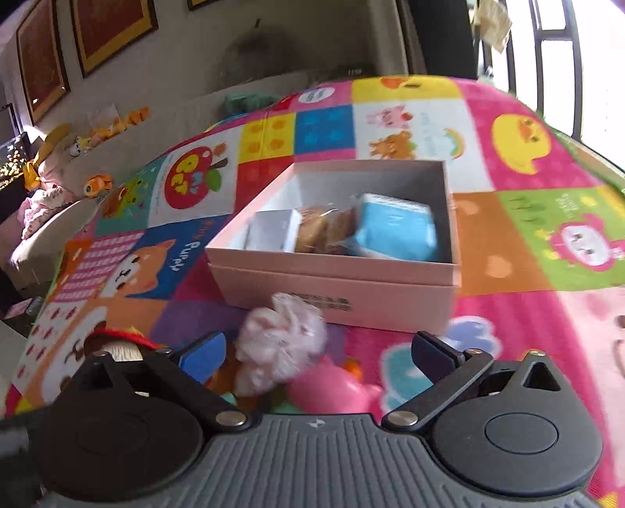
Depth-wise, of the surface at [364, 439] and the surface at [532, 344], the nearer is the surface at [364, 439].
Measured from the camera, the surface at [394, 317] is 20.6 cm away.
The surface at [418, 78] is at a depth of 46.0 cm.
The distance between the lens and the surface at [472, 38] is 68.1 cm.
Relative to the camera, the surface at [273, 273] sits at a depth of 21.9 cm.
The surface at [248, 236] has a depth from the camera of 28.1 cm.
